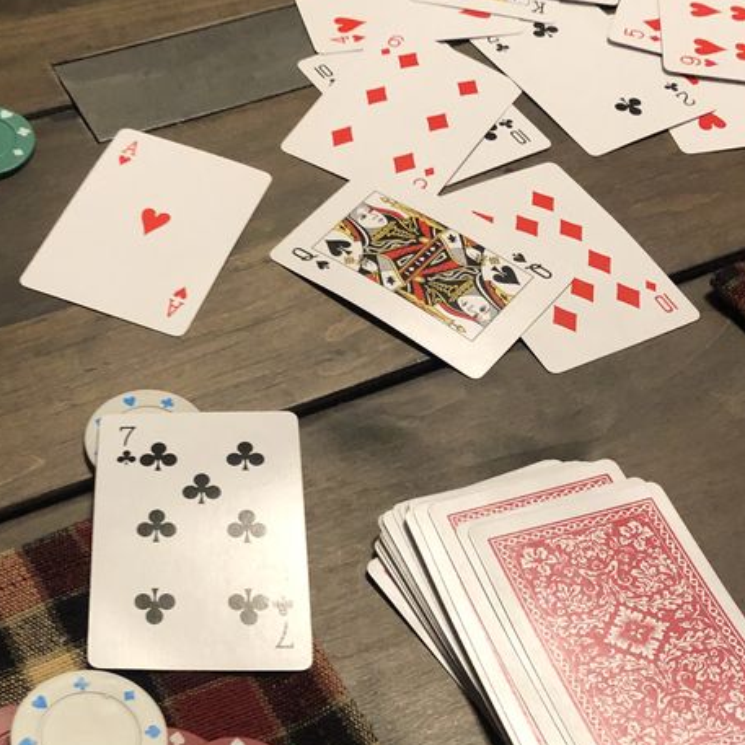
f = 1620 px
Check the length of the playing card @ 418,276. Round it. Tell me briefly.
In the real world, the longest dimension of the playing card @ 418,276 is about 3 inches.
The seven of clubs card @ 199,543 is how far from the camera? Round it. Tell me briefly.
From the lens, the seven of clubs card @ 199,543 is about 18 inches away.
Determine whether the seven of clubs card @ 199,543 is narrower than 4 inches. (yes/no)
Yes.
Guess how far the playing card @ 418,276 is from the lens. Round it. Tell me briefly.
The distance between the lens and the playing card @ 418,276 is 21 inches.
